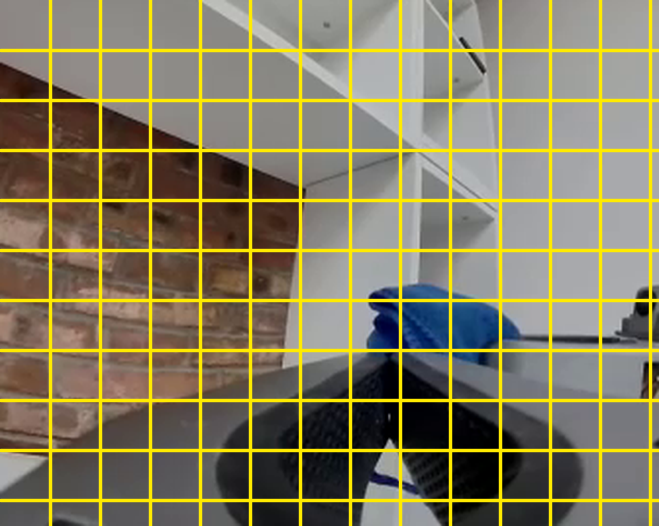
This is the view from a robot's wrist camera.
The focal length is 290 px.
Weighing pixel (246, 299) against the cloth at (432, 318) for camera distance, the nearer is the cloth at (432, 318).
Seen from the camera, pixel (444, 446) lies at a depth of 83 millimetres.
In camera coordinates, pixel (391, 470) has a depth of 291 millimetres.
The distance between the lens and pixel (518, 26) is 780 millimetres.
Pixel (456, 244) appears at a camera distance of 555 millimetres.
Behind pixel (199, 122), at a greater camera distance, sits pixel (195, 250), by 139 millimetres.
